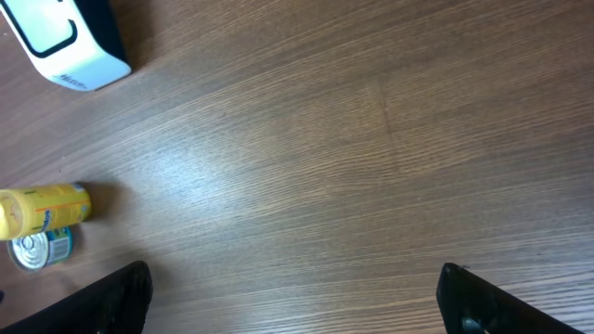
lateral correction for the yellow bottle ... Left
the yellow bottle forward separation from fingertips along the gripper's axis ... 21.6cm
